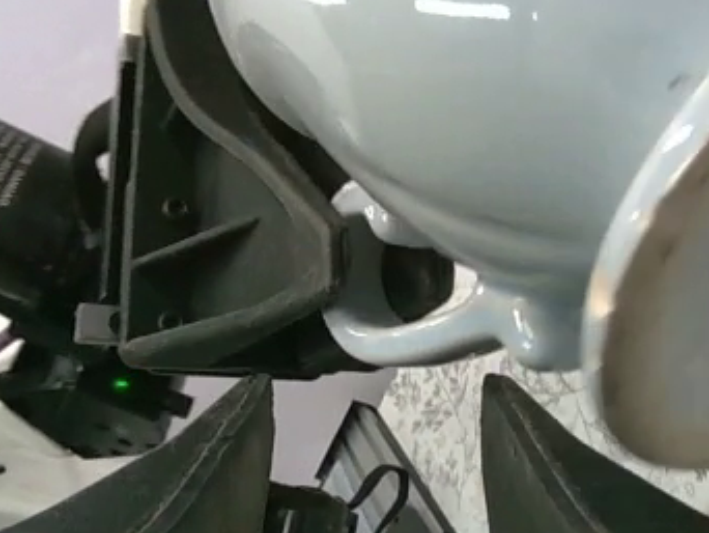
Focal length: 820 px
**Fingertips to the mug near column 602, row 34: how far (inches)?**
I'd put it at 3.5 in.

